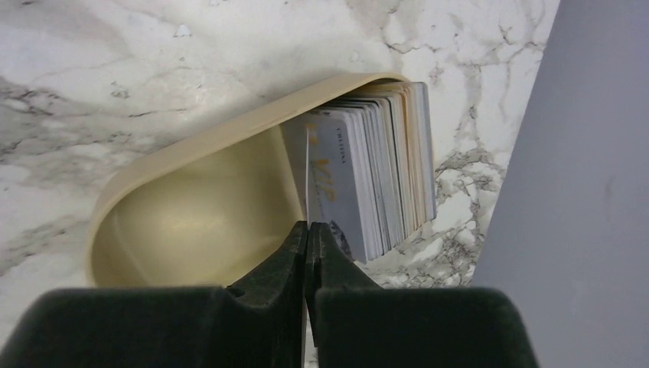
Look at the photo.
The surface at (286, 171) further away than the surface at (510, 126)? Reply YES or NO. NO.
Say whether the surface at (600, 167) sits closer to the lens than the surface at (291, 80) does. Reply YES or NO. NO.
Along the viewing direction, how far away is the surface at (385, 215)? 0.181 m.
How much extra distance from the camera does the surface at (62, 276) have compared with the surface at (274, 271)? 0.072 m.
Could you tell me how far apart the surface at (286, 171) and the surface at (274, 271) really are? 0.123 m.
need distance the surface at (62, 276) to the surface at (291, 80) 0.155 m.
